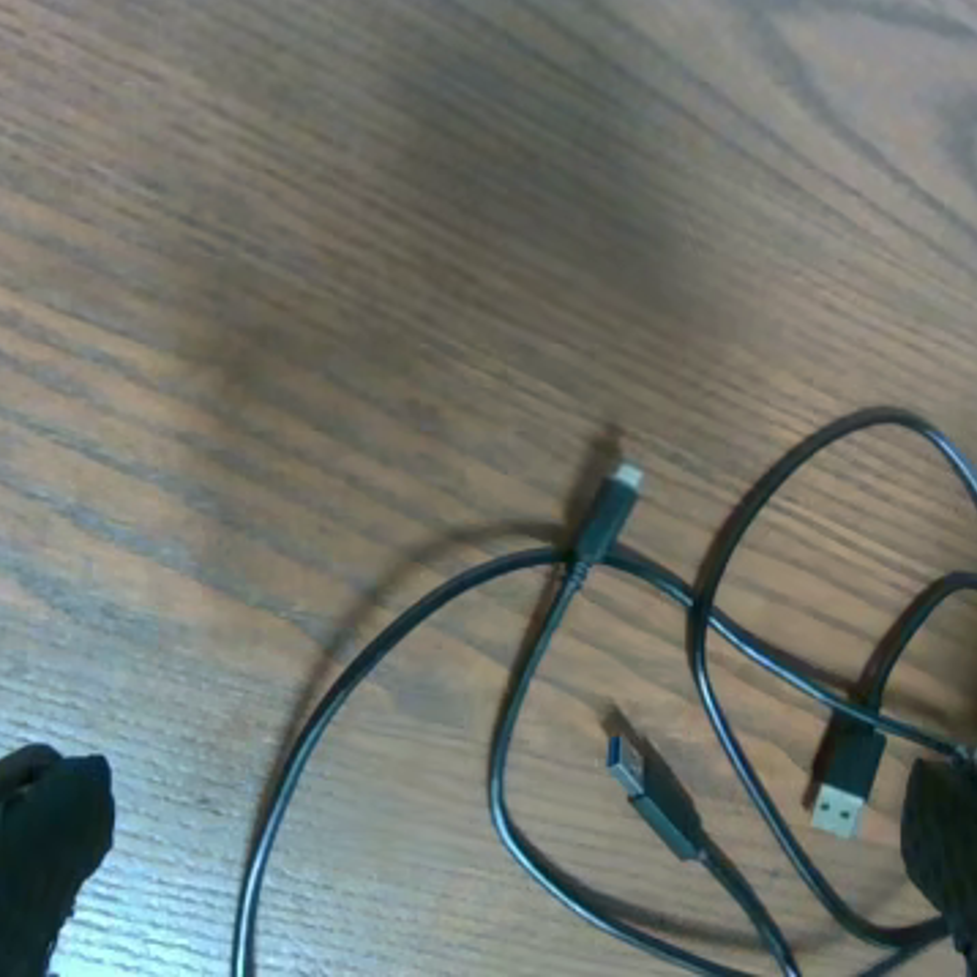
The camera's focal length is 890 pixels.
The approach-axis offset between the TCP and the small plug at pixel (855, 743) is 0.143 m.
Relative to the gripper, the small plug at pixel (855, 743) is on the right.
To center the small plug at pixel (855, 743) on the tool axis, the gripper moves 0.108 m to the right and 0.122 m down.
